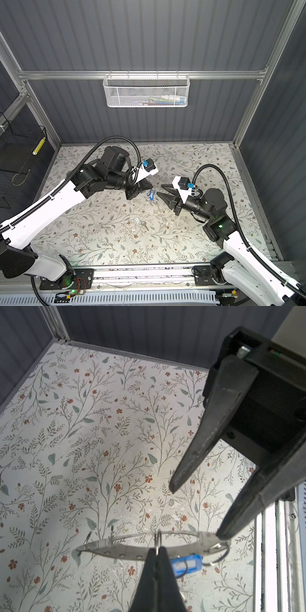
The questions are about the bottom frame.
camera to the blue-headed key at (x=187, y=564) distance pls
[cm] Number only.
10.7
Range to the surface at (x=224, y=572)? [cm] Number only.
33.5
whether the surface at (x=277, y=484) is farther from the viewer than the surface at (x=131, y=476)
no
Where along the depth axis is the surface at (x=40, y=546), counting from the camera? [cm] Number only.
35.9
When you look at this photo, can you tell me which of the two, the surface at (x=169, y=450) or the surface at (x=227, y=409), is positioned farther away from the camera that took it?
surface at (x=169, y=450)
